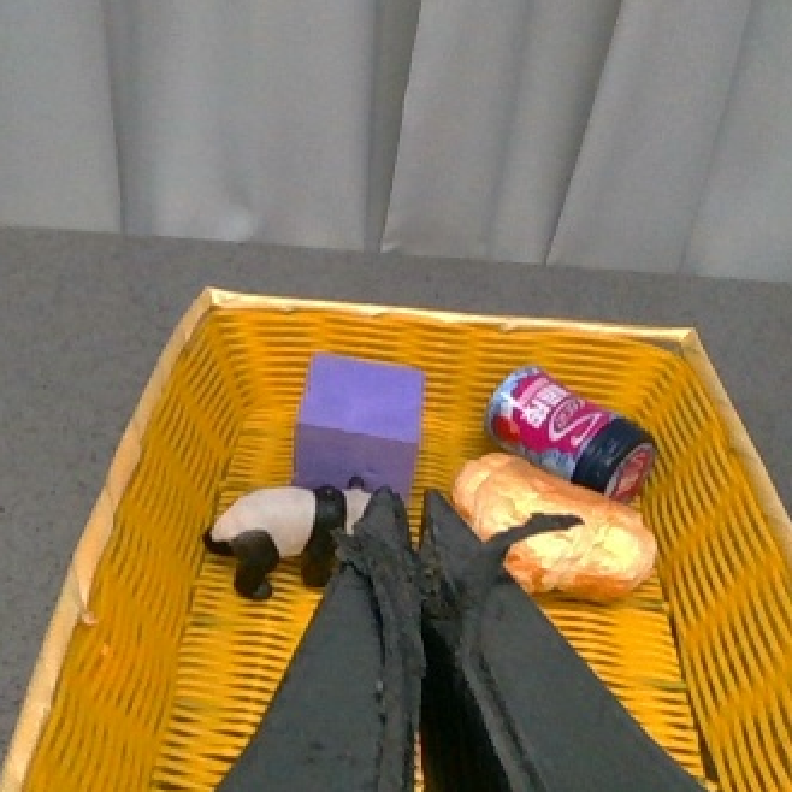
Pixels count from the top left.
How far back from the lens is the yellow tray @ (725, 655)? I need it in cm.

40 centimetres

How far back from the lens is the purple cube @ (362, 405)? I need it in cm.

46 centimetres

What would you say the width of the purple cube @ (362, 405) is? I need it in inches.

2 inches

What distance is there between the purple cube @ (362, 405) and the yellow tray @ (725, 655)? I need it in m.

0.19 metres

